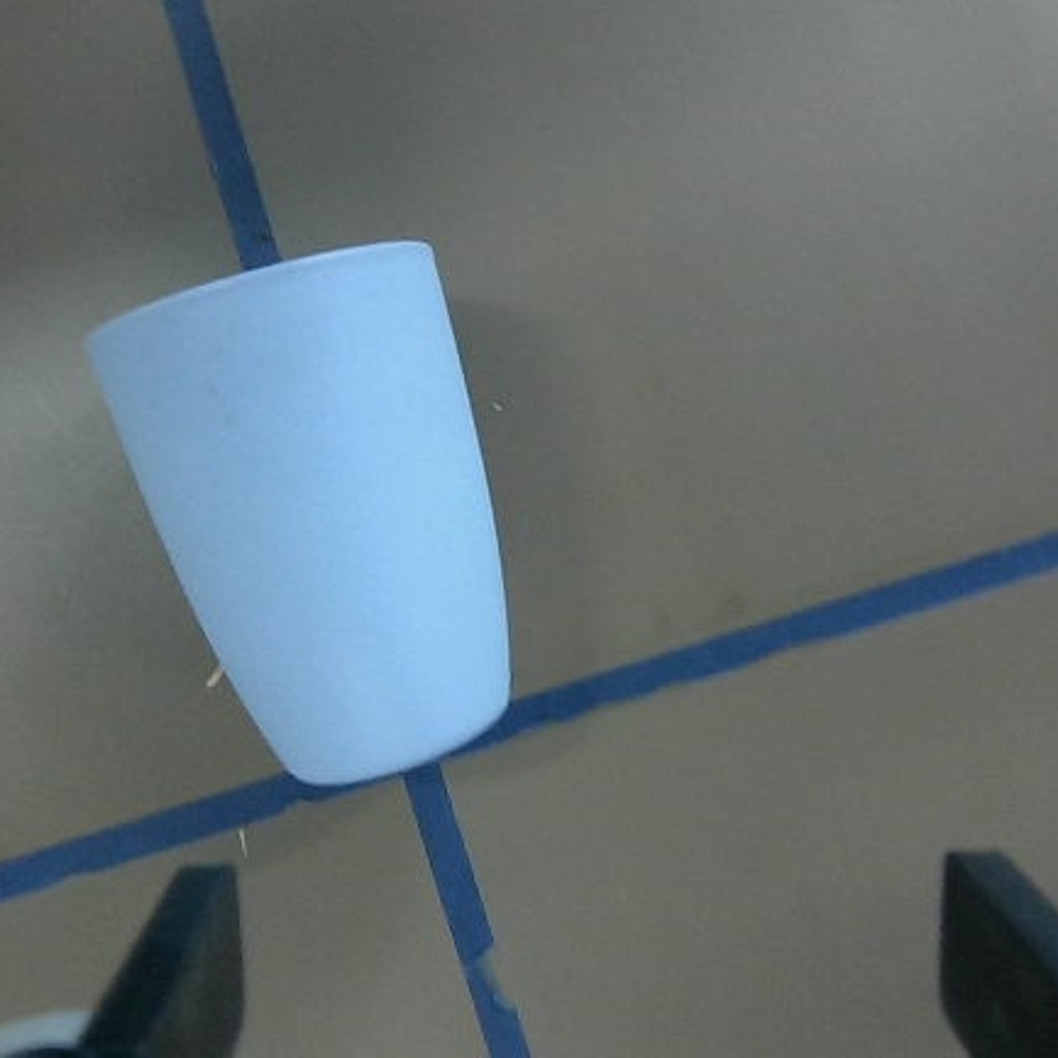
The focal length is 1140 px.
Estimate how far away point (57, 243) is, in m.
0.289
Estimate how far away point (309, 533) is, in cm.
22.6
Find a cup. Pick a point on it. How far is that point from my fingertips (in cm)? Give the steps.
Where the fingertips would meet: at (583, 884), depth: about 16.0 cm
Cup: at (289, 409), depth: about 22.1 cm
Ahead = object depth - fingertip depth = 22.1 - 16.0 = 6.1 cm
Right of the fingertips: about -5.2 cm
Down from the fingertips: about -7.1 cm
Straight-line distance = sqrt(ahead^2 + right^2 + down^2) = sqrt(6.1^2 + (-5.2)^2 + (-7.1)^2) = 10.7 cm
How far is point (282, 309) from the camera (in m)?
0.217
